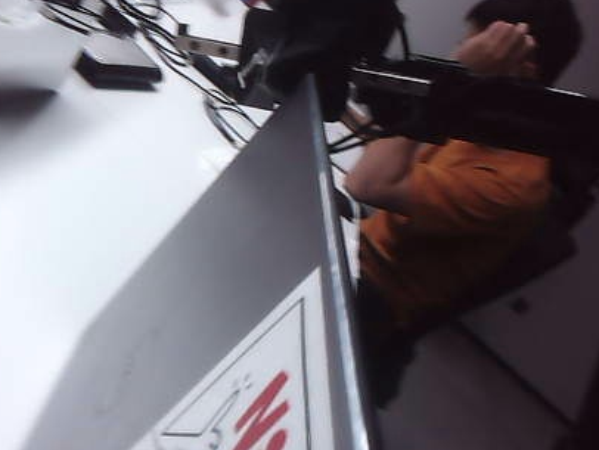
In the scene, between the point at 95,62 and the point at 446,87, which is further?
the point at 95,62

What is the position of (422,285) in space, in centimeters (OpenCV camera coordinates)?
(25.3, 12.5, 138.8)

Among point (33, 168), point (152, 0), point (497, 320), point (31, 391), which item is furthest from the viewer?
point (497, 320)

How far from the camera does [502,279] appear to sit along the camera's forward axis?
139.4 cm

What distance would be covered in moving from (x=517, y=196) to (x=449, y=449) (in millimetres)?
1572

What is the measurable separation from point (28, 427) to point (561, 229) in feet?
4.231

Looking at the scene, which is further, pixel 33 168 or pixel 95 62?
pixel 95 62

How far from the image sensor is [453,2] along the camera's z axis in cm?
274.1

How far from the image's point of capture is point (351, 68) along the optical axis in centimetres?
42.6

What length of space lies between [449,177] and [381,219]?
0.219m

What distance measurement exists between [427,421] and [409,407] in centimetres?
8.9

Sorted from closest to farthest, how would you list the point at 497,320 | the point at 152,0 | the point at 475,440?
the point at 152,0
the point at 475,440
the point at 497,320

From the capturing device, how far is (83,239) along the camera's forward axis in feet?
1.738

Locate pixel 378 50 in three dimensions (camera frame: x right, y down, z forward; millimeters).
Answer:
(56, -125, 484)

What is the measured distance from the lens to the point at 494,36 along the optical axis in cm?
124.1

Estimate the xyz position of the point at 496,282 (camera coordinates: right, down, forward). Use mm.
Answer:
(405, 119, 1398)

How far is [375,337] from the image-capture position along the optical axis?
4.788 ft

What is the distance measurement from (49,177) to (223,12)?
123.8 cm

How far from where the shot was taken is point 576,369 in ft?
11.413

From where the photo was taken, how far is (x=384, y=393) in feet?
5.060

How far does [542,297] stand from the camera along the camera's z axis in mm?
3411

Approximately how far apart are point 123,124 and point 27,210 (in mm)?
269
